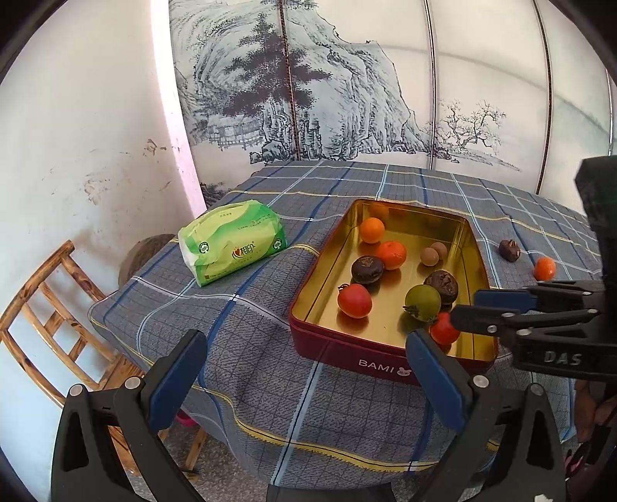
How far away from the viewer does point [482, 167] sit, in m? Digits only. 0.64
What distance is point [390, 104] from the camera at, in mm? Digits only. 635
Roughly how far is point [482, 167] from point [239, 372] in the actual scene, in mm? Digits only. 949
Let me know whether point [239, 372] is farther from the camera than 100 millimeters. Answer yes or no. Yes.
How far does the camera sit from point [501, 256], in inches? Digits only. 11
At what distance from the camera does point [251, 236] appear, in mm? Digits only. 297
